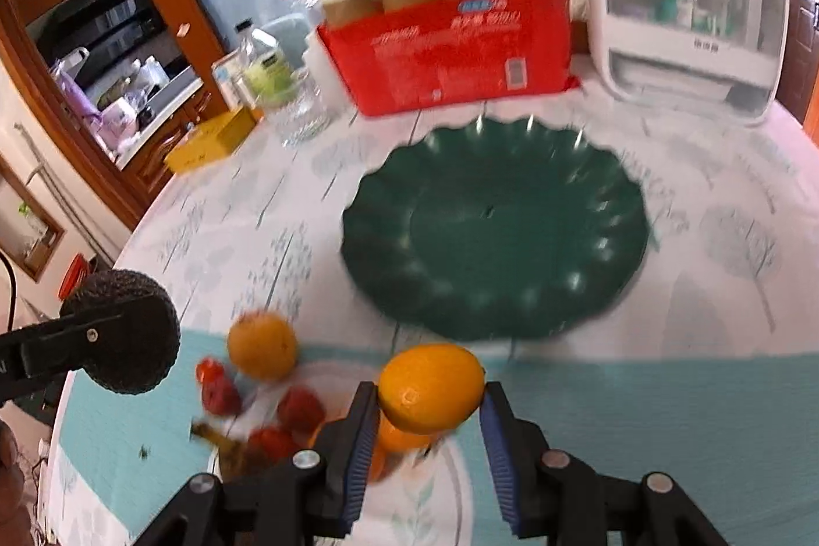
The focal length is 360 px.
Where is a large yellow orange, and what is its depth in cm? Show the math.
Position in the image: (432, 385)
Edges: (378, 389), (483, 389)
Apparent size = 483 - 378 = 105 px
Actual size ≈ 3.5 cm
Distance = focal length · actual size / apparent size = 360 · 3.5 / 105 = 12.0 cm
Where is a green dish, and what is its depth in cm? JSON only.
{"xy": [484, 230], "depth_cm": 27.2}
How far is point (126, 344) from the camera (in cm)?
11.1
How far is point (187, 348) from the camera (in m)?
0.295
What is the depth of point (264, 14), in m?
0.455
